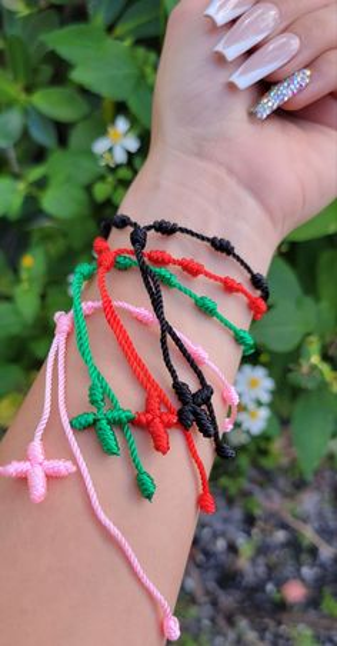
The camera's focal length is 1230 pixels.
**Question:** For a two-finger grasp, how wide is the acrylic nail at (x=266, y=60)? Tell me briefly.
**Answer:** Just about 0.9 cm.

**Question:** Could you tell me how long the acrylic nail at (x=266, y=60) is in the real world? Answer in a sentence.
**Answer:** I'd put the acrylic nail at (x=266, y=60) at 2.9 cm.

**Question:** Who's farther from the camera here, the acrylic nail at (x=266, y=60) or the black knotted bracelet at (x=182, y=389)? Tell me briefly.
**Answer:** Farther: the acrylic nail

